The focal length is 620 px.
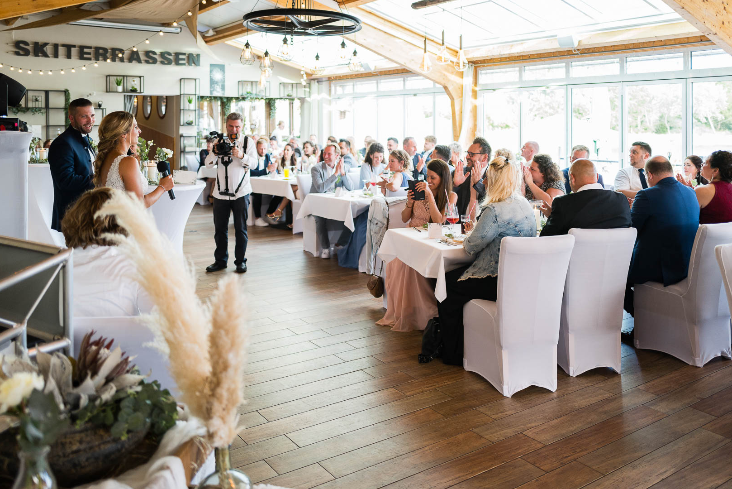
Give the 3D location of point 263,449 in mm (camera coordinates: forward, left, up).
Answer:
(2876, 474, -945)

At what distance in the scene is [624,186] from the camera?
6574mm

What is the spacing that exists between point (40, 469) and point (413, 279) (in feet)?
12.3

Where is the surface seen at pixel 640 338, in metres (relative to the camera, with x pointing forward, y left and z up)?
(4.20, -1.88, -0.64)

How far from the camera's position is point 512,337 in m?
3.38

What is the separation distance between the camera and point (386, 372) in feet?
12.6

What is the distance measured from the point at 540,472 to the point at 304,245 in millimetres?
5554

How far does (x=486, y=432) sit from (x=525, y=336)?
63cm

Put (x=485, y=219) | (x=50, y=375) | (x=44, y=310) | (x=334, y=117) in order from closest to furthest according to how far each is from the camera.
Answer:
(x=50, y=375)
(x=44, y=310)
(x=485, y=219)
(x=334, y=117)

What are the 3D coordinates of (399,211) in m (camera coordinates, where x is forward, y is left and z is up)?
(5.78, -0.31, 0.31)

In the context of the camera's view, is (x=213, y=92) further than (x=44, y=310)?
Yes

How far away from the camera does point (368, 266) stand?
6.49 metres

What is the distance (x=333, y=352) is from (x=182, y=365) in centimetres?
324

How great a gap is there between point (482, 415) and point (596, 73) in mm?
9063

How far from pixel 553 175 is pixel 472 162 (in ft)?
3.41

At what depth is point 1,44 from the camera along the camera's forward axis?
13.9 m

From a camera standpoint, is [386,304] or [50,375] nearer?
[50,375]

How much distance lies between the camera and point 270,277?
6.44 metres

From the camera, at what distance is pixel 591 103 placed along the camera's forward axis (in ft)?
35.6

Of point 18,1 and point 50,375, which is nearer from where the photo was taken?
point 50,375

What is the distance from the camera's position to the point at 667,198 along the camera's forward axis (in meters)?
3.97

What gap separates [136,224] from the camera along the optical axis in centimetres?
99

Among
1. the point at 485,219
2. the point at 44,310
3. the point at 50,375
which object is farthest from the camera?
the point at 485,219
